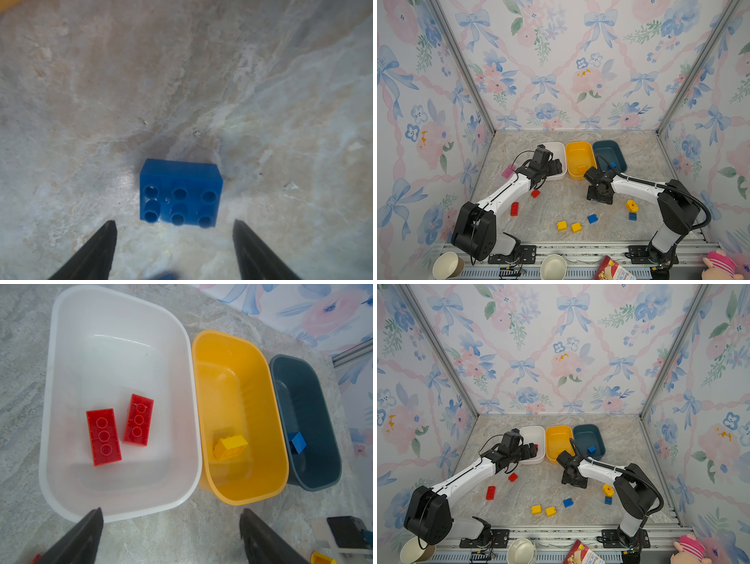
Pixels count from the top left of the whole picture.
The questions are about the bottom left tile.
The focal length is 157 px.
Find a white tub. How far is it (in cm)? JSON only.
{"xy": [48, 405], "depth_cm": 14.3}
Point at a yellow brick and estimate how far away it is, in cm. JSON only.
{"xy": [230, 446], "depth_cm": 25.2}
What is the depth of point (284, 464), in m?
0.26
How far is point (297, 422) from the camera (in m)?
0.38
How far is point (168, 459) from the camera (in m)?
0.24
